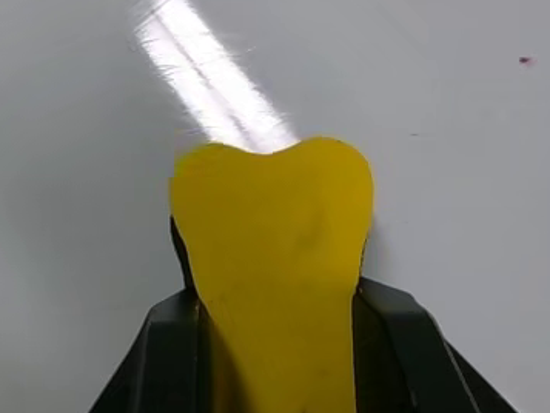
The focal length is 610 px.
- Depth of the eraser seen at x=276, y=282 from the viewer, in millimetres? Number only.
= 93
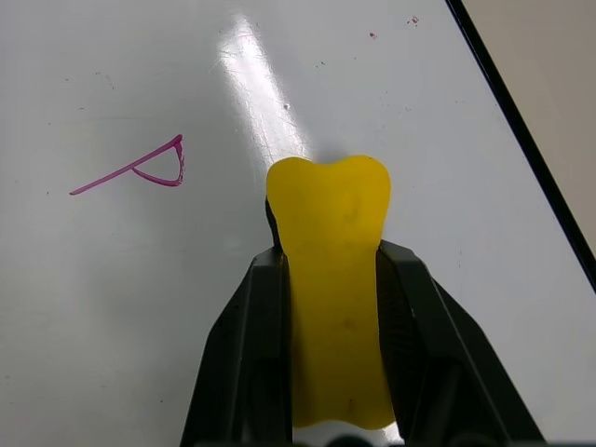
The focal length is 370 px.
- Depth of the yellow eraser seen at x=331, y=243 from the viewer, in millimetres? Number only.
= 89
